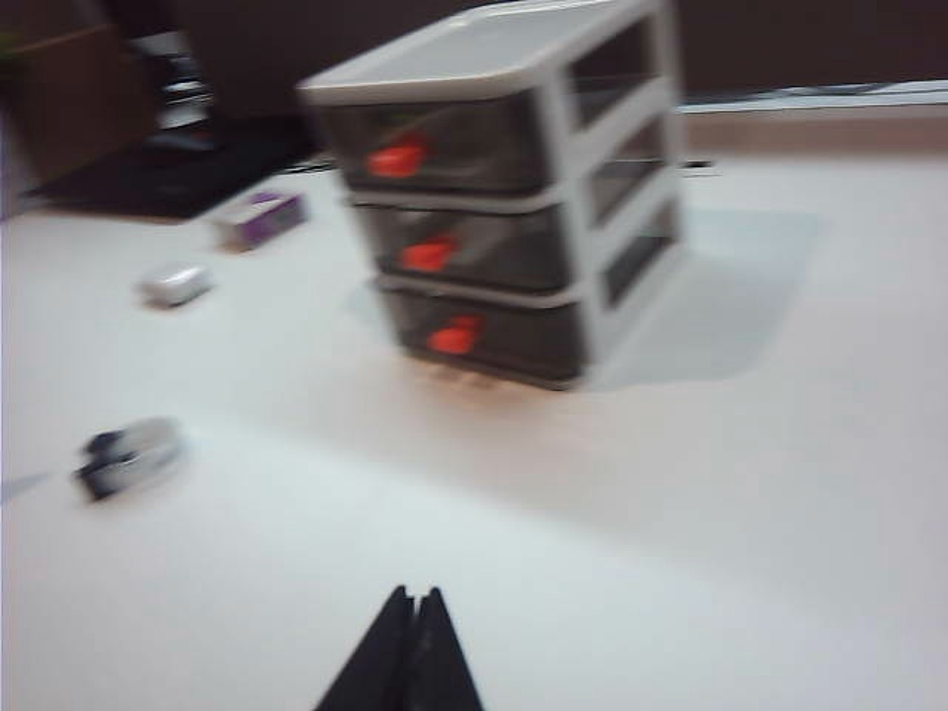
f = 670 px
(1) How much left-right adjustment before the fingers are lined up with the drawer at (x=514, y=252)? [centimeters] Round it.
Solution: right: 2 cm
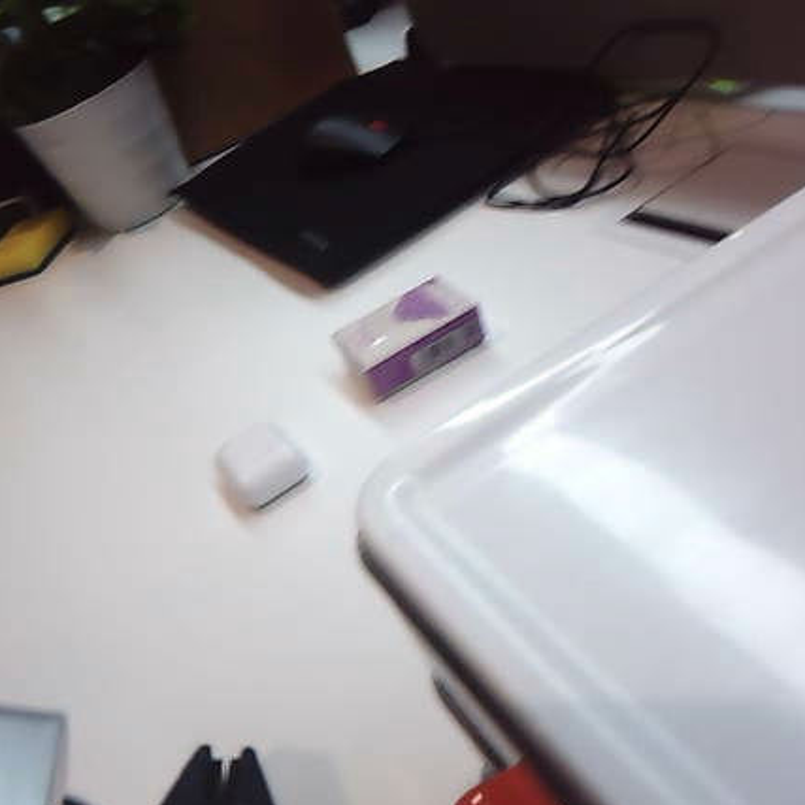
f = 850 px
(2) How much left-right adjustment before the fingers are lined up with the purple-labelled box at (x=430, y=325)? [centimeters] Round it.
Solution: right: 7 cm
